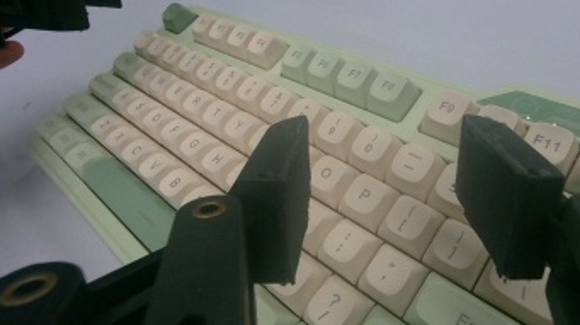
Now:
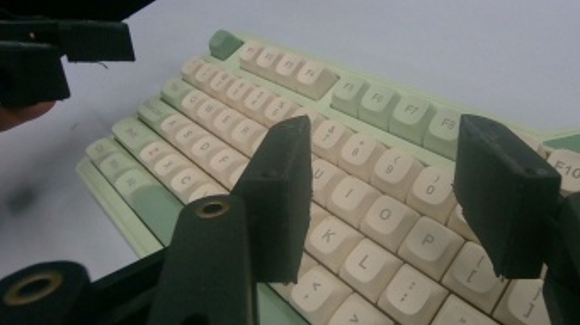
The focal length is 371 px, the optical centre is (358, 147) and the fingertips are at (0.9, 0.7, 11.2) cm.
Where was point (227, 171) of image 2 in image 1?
[177, 139]
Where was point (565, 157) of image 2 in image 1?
[493, 112]
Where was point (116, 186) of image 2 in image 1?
[66, 160]
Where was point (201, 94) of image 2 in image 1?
[154, 67]
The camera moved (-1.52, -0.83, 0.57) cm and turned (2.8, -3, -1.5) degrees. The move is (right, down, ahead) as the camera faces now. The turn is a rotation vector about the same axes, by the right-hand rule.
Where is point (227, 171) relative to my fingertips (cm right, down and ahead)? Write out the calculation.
In image 1: (177, 139)
Lens distortion: small
With the camera's turn undone = (177, 139) rotated by (-2.8, 3, 1.5) degrees = (201, 153)
Disparity in x = 201 - 227 = -26 px
Pixels from centre = 201 - 358 = -157 px
Depth = (focal length × move right - pixels from centre × move ahead) / disparity = (371 × (-1.52) - (-157) × 0.57) / (-26) = (-563.92 - (-89.49)) / (-26) = -474.43 / (-26) = 18.2 cm
Right of the camera = (x - centre x) × depth / focal length = (227 - 358) × 18.2 / 371 = -6.4 cm
Down from the camera = (y - centre y) × depth / focal length = (171 - 147) × 18.2 / 371 = 1.2 cm
From the fingertips = (right, down, depth) - fingertips = (-6.4, 1.2, 18.2) - (0.9, 0.7, 11.2) = (-7.3, 0.5, 7.0) cm
Between the fingers? no
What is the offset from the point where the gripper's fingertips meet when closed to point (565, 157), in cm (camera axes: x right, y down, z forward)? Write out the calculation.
In image 1: (493, 112)
Lens distortion: small
With the camera's turn undone = (493, 112) rotated by (-2.8, 3, 1.5) degrees = (516, 134)
Disparity in x = 516 - 565 = -49 px
Pixels from centre = 516 - 358 = 158 px
Depth = (focal length × move right - pixels from centre × move ahead) / disparity = (371 × (-1.52) - 158 × 0.57) / (-49) = (-563.92 - 90.06) / (-49) = -653.98 / (-49) = 13.3 cm
Right of the camera = (x - centre x) × depth / focal length = (565 - 358) × 13.3 / 371 = 7.4 cm
Down from the camera = (y - centre y) × depth / focal length = (157 - 147) × 13.3 / 371 = 0.4 cm
From the fingertips = (right, down, depth) - fingertips = (7.4, 0.4, 13.3) - (0.9, 0.7, 11.2) = (6.5, -0.3, 2.1) cm
Between the fingers? no
